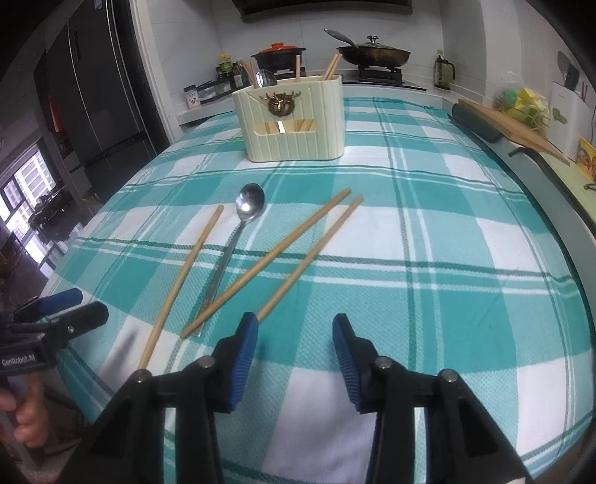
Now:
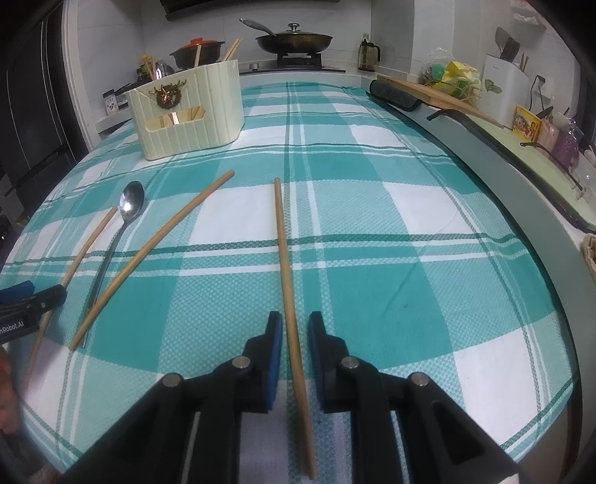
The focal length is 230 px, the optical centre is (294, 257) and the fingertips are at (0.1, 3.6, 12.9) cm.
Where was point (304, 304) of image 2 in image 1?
[422, 317]
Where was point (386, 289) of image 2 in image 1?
[478, 311]
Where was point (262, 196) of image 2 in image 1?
[382, 218]
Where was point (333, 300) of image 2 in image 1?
[442, 316]
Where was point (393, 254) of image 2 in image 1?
[484, 284]
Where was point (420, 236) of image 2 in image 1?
[503, 271]
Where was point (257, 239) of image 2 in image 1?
[383, 258]
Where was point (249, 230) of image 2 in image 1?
[375, 248]
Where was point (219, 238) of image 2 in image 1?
[349, 252]
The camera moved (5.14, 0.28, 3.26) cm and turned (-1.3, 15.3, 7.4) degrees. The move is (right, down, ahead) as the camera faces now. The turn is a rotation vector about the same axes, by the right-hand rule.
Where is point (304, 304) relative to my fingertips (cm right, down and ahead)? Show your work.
In image 1: (422, 317)
Lens distortion: too large to triangulate
Depth by eye ≈ 13.5 cm
Right of the camera = (x − centre x) × depth ÷ focal length = (304 − 294) × 13.5 ÷ 230 = 0.6 cm
Down from the camera = (y − centre y) × depth ÷ focal length = (304 − 257) × 13.5 ÷ 230 = 2.8 cm
Offset = (right, down, depth) − fingertips = (0.6, 2.8, 13.5) − (0.1, 3.6, 12.9) = (0.5, -0.8, 0.6) cm
If I closed now, would that point be between the fingertips? maybe
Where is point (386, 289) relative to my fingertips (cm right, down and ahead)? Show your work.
In image 1: (478, 311)
Lens distortion: too large to triangulate
Depth by eye ≈ 13.8 cm
Right of the camera ≈ 6.0 cm
Down from the camera ≈ 2.1 cm
Offset = (right, down, depth) − fingertips = (6.0, 2.1, 13.8) − (0.1, 3.6, 12.9) = (5.9, -1.5, 0.9) cm
If I closed now, would that point be between the fingertips? no
